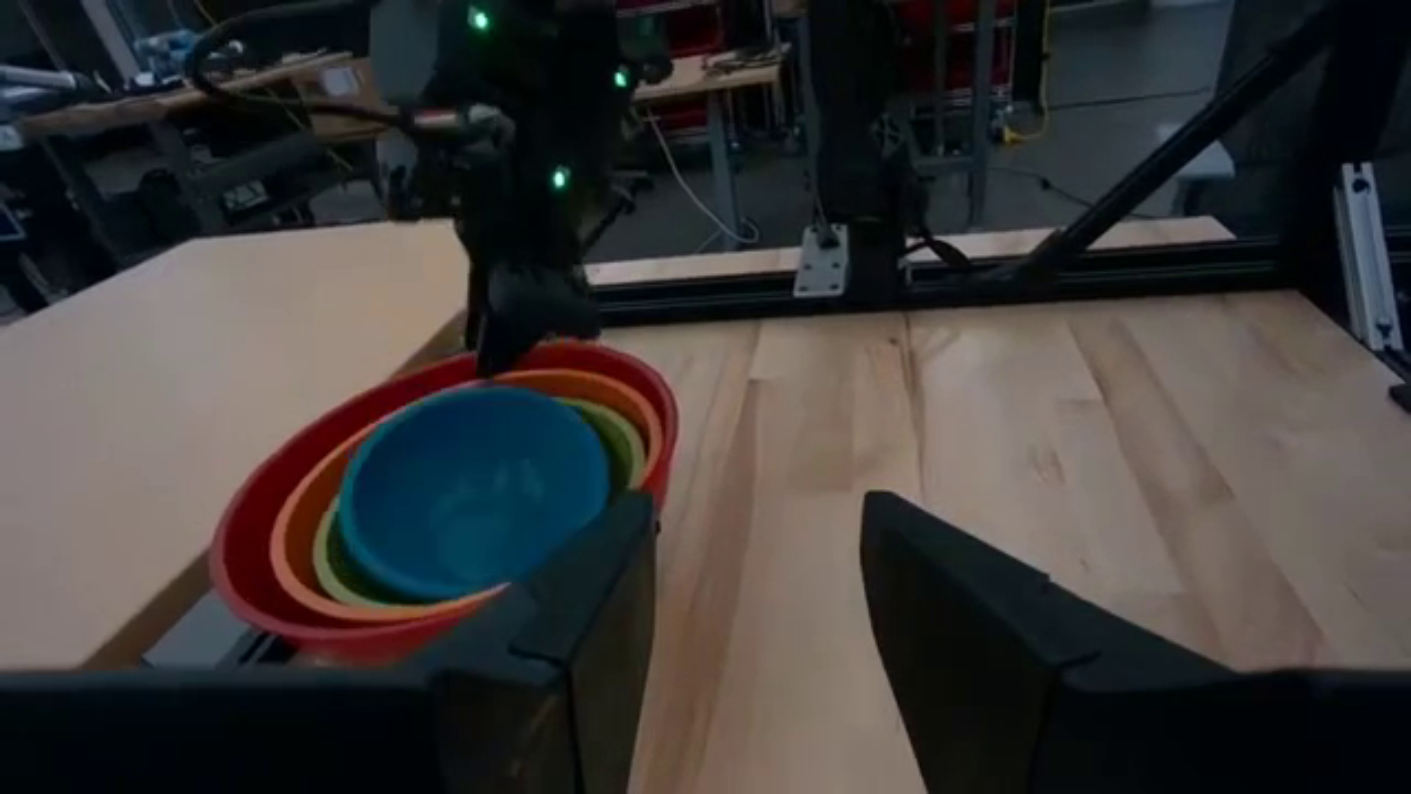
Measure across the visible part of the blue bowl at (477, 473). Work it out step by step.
Real size ≈ 14.9 cm
Edges: (342, 529), (601, 447)
Size in pixels = √((601 - 342)² + (529 - 447)²) = 272 px
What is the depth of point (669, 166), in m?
3.677
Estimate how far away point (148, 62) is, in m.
3.483
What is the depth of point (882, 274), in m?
0.691
